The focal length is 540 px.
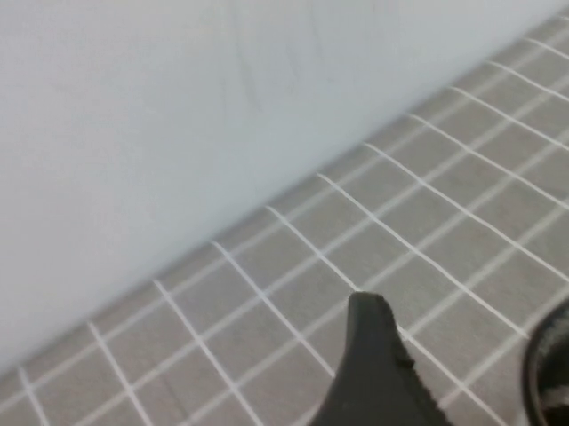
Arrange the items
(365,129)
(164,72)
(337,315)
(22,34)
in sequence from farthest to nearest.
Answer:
(365,129) → (337,315) → (164,72) → (22,34)

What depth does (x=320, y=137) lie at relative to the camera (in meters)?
0.399

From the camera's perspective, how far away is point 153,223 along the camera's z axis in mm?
349

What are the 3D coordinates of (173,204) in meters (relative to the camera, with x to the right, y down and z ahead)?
(-0.068, -0.010, 0.350)

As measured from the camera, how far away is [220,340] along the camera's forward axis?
0.329m

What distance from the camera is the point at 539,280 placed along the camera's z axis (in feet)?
1.049

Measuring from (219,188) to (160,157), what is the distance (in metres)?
0.055

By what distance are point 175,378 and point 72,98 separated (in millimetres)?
166

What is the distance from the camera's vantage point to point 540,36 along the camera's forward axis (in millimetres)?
476

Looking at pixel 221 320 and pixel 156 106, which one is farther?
pixel 221 320

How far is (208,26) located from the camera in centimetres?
29.5

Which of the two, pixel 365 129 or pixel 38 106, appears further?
pixel 365 129

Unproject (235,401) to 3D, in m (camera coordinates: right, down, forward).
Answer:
(-0.024, 0.102, 0.302)

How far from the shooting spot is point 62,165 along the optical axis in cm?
28.6

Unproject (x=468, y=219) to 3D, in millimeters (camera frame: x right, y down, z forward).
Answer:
(125, 0, 357)

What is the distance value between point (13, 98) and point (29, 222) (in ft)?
0.239

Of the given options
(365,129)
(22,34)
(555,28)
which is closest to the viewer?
(22,34)

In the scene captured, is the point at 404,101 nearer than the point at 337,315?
No

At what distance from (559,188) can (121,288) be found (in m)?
0.300

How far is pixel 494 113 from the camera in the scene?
0.420 meters

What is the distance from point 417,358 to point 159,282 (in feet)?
0.572

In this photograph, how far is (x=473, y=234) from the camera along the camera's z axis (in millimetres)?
348

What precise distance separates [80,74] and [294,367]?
0.193m
